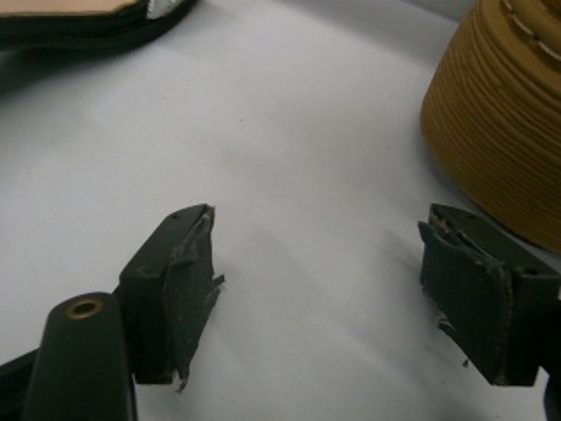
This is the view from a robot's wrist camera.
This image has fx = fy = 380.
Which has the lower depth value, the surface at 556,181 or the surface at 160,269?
the surface at 160,269
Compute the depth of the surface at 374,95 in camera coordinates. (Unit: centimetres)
around 14.2 centimeters
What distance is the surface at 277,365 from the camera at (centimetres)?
around 9.6 centimeters
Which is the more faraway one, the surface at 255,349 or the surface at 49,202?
the surface at 49,202
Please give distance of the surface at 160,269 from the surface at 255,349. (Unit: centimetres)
around 4.6 centimeters
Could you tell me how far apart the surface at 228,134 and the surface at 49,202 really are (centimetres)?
around 6.2 centimeters
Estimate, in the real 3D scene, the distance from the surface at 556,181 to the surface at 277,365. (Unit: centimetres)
around 7.9 centimeters
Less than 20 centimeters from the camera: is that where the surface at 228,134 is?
yep
